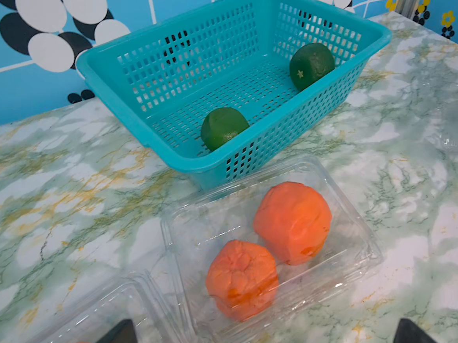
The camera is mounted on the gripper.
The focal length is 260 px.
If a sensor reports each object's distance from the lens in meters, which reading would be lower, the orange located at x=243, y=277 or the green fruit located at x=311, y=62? the orange
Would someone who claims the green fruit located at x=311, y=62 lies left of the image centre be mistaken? yes
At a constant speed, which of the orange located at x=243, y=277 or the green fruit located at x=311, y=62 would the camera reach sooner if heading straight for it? the orange
